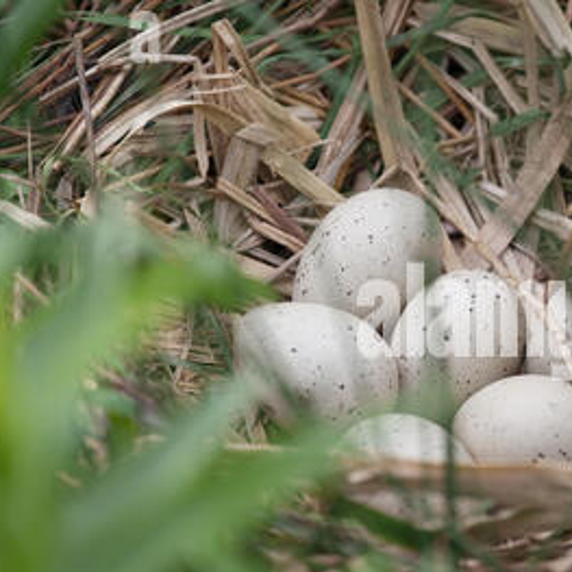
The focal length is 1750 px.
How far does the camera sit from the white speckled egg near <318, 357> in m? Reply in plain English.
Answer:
As far as I can tell, the white speckled egg near <318, 357> is 0.540 metres from the camera.
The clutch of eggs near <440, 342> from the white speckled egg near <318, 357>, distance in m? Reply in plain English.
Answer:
The distance from the clutch of eggs near <440, 342> to the white speckled egg near <318, 357> is 0.040 metres.
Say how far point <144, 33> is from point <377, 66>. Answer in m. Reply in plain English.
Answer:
The real-world distance between point <144, 33> and point <377, 66> is approximately 0.082 metres.
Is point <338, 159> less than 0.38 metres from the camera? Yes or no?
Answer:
No.
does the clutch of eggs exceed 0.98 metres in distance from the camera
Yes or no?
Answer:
No.
